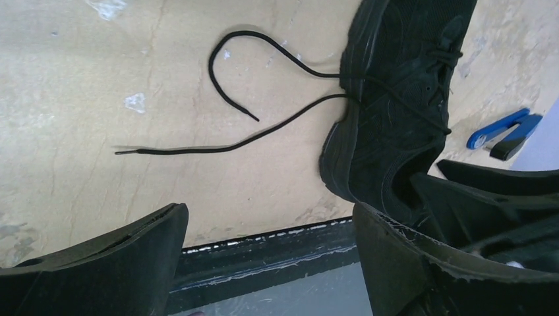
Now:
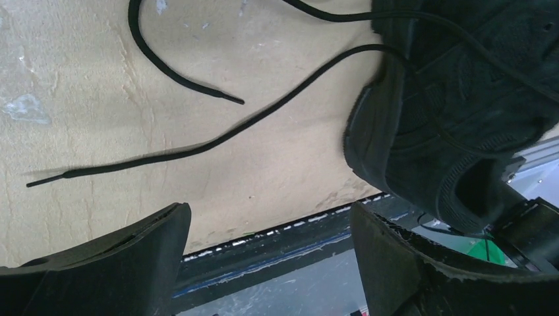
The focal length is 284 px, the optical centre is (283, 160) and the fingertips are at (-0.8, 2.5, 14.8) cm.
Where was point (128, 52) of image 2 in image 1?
[202, 77]
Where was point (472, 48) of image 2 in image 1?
[393, 96]
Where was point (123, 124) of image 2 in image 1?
[184, 122]
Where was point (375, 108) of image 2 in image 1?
[341, 135]
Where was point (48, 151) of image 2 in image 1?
[134, 132]
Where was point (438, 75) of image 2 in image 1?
[377, 110]
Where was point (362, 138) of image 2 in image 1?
[333, 157]
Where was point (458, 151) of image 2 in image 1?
[391, 156]
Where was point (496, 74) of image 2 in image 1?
[406, 111]
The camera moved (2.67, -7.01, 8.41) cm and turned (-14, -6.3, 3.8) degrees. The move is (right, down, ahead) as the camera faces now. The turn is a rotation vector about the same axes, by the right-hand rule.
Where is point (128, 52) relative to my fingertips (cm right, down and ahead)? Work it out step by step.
Match in image 1: (202, 77)
Lens distortion: small
Corrected for the turn = (202, 77) rotated by (14, 6.3, -3.8) degrees = (220, 3)
Parallax in x = 220 - 128 = 92 px
Pixels from centre = 220 - 283 = -63 px
Depth = (focal length * move right - pixels from centre * move ahead) / parallax = (284 * 2.67 - (-63) * 8.41) / 92 = (758.28 - (-529.83)) / 92 = 1288.11 / 92 = 14.0 cm
Right of the camera: about -7.8 cm
Down from the camera: about -5.4 cm
From the fingertips = (right, down, depth) - fingertips = (-7.8, -5.4, 14.0) - (-0.8, 2.5, 14.8) = (-7.0, -7.9, -0.8) cm
Would closing now pinch that exact spot? no
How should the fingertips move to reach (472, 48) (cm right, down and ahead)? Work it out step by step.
Match in image 1: (393, 96)
Lens distortion: small
Corrected for the turn = (393, 96) rotated by (14, 6.3, -3.8) degrees = (436, 1)
Parallax in y = 1 - 48 = -47 px
Pixels from centre = 1 - 160 = -159 px
Depth = (focal length * move down - pixels from centre * move ahead) / parallax = (284 * (-7.01) - (-159) * 8.41) / (-47) = (-1990.84 - (-1337.19)) / (-47) = -653.65 / (-47) = 13.9 cm
Right of the camera = (x - centre x) * depth / focal length = (472 - 283) * 13.9 / 284 = 9.3 cm
Down from the camera = (y - centre y) * depth / focal length = (48 - 160) * 13.9 / 284 = -5.5 cm
From the fingertips = (right, down, depth) - fingertips = (9.3, -5.5, 13.9) - (-0.8, 2.5, 14.8) = (10.1, -8.0, -0.9) cm
Would closing now pinch that exact spot? no
